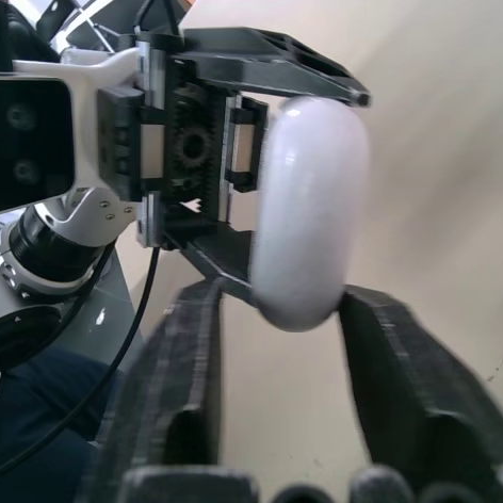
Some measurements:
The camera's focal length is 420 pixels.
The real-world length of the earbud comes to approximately 4.9cm.
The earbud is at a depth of 7.8cm.
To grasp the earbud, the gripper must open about 2.0cm.
